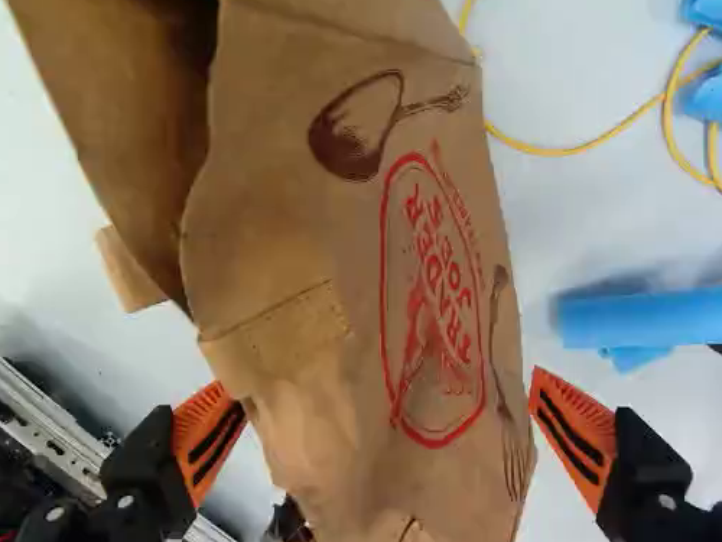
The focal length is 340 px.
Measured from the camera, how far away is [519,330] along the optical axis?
0.34m

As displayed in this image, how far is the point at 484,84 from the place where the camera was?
1.079 ft

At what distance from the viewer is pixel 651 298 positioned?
12.50 inches

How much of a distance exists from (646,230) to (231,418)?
43.6cm

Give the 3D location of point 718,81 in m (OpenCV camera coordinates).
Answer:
(0.312, -0.167, 0.279)

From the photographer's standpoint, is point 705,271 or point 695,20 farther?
point 705,271

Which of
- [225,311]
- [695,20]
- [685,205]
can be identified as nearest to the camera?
[225,311]

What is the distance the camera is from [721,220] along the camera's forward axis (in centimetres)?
34.5

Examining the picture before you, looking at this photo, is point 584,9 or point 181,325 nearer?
point 584,9

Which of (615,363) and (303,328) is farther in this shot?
(615,363)

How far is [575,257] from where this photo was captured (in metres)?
0.37

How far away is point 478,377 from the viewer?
25.0 centimetres

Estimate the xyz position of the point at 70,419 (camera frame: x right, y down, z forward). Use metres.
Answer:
(-0.351, 0.181, 0.427)

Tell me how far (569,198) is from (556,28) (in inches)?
6.08

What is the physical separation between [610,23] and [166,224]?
0.41m

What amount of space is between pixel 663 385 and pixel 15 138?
782 millimetres

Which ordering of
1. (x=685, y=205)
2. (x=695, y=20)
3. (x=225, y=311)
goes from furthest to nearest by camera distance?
(x=685, y=205)
(x=695, y=20)
(x=225, y=311)

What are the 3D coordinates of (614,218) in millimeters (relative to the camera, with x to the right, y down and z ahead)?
(274, -57, 354)

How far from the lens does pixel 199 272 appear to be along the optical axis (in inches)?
3.26

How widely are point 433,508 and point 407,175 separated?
0.547 feet

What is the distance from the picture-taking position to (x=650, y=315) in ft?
1.02

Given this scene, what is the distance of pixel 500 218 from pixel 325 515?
0.30 m

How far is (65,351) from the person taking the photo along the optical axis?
1.421ft
